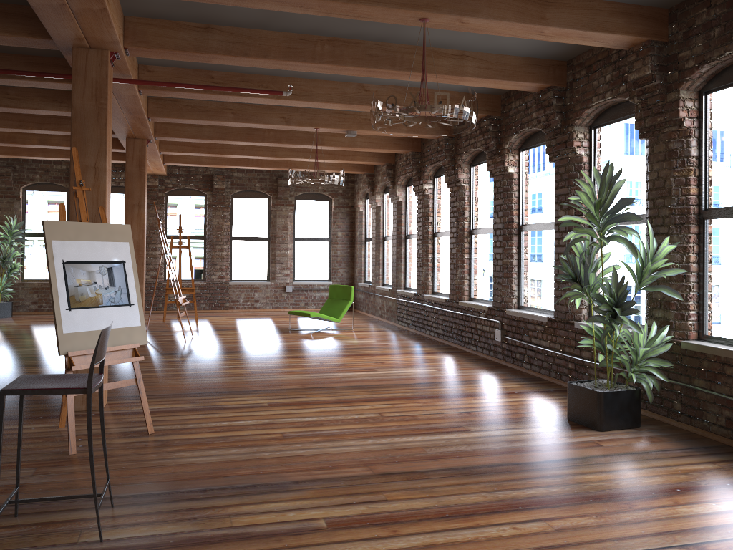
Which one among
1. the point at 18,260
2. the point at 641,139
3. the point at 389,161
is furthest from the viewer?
the point at 18,260

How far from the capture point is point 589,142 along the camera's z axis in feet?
21.4

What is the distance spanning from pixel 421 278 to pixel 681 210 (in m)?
6.01

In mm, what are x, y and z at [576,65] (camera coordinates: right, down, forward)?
(2134, -1829, 6441)

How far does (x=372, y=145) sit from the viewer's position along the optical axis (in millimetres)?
10634

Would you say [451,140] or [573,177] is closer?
[573,177]

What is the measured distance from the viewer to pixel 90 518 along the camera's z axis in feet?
10.5

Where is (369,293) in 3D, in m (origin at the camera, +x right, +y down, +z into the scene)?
(0.07, 1.07, 14.06)

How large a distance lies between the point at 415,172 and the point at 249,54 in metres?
5.45

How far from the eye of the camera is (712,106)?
5044 millimetres

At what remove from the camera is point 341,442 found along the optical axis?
14.9 ft

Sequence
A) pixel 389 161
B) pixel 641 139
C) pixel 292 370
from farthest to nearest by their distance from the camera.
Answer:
pixel 389 161 > pixel 292 370 > pixel 641 139

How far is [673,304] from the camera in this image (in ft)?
17.0

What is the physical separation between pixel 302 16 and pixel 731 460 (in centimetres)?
469

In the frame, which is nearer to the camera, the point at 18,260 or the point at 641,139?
the point at 641,139

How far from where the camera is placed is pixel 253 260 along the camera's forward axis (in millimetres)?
15033

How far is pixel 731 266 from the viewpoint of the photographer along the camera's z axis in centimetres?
481

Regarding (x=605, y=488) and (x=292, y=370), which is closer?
(x=605, y=488)

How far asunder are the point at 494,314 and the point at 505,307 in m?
0.26

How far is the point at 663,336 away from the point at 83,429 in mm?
4578

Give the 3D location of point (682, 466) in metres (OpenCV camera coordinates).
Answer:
(2.04, 1.43, 4.10)

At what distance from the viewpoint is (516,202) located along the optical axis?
794 centimetres

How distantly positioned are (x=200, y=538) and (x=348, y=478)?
3.48 feet
